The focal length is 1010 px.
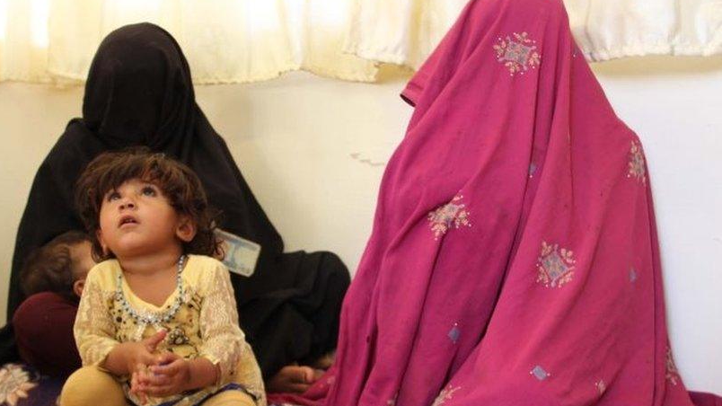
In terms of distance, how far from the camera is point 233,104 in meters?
2.74

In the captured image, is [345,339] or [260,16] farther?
[260,16]

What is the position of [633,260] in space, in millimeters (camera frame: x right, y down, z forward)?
(525, 112, 1958)

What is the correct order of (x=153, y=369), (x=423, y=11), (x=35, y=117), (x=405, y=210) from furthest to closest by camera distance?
(x=35, y=117), (x=423, y=11), (x=405, y=210), (x=153, y=369)

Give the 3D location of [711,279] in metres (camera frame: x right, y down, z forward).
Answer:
(0.75, 0.16, 2.18)

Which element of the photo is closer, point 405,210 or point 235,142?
point 405,210

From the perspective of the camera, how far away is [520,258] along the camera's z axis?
73.6 inches

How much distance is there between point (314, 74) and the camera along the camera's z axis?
102 inches

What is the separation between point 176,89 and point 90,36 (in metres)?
0.45

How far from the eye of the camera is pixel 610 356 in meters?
1.86

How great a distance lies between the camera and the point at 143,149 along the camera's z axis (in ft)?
6.74

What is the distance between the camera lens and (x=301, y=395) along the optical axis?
87.5 inches

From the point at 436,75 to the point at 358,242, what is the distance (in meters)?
0.67

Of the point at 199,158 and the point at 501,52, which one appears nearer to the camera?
the point at 501,52

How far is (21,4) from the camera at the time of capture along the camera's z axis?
269cm

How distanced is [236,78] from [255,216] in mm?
365

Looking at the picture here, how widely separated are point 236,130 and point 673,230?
1.17 m

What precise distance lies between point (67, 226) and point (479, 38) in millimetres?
1023

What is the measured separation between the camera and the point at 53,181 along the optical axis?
234 cm

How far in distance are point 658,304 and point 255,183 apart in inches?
45.0

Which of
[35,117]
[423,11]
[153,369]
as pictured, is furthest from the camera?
[35,117]

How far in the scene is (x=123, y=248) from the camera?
176 centimetres

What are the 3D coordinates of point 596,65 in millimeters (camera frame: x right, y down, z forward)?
(527, -308, 2271)
